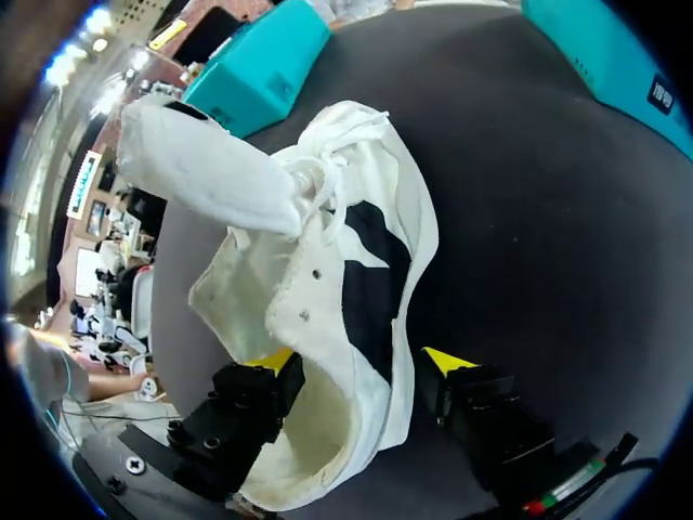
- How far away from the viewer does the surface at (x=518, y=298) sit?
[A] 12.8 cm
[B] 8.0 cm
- A
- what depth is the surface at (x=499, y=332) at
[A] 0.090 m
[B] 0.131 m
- B
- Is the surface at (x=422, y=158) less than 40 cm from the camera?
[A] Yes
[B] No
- A
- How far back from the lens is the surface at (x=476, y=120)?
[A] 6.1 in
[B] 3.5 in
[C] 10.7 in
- A
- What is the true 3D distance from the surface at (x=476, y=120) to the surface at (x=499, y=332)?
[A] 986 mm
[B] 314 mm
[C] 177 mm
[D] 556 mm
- C
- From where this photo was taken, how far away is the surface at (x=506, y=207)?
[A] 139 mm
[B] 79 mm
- A
